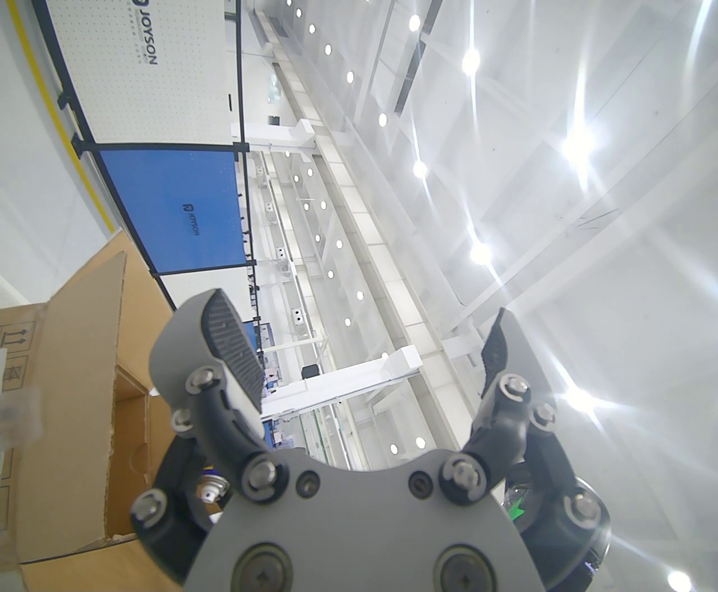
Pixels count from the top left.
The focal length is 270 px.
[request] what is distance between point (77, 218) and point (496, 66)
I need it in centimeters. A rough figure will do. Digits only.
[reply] 722
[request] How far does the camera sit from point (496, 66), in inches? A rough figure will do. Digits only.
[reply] 207
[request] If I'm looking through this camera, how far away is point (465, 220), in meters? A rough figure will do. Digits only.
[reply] 6.81
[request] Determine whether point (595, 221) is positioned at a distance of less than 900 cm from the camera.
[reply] yes
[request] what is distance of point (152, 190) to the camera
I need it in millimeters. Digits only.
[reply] 2104
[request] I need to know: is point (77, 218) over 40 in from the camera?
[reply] yes
